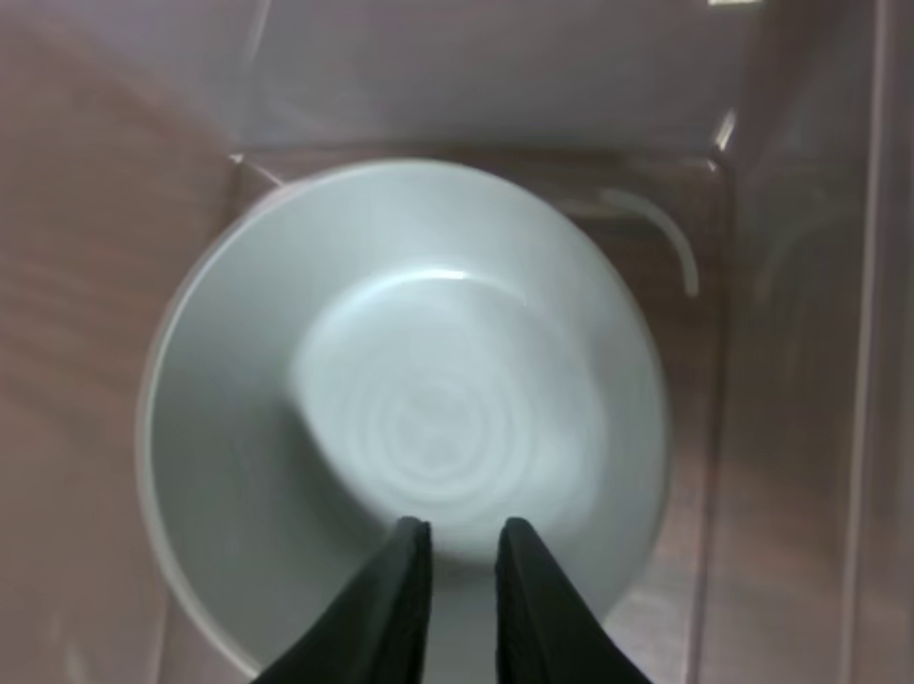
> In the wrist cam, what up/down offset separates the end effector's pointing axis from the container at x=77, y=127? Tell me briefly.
Moving 4.9 cm up aligns it.
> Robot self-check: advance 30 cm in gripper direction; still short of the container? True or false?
False.
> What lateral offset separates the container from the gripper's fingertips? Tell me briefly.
That's 14.2 cm left.
